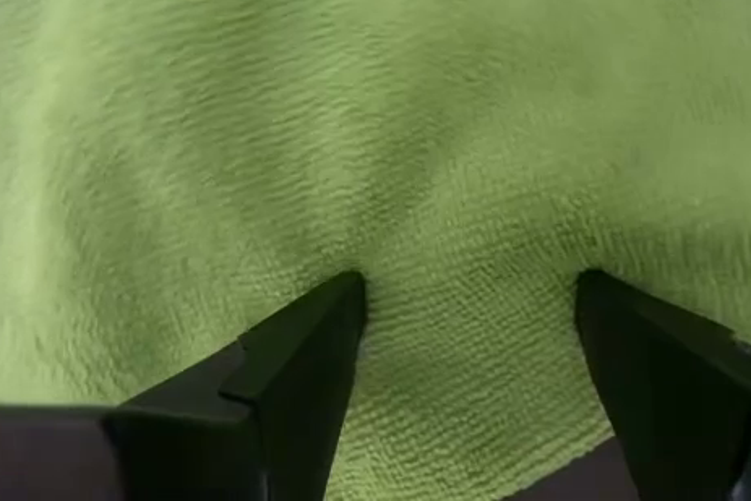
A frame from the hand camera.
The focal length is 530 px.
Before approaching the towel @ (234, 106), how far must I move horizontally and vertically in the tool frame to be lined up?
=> Left: 4.8 cm, then up: 4.0 cm.
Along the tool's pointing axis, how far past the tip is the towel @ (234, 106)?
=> 1.0 cm.
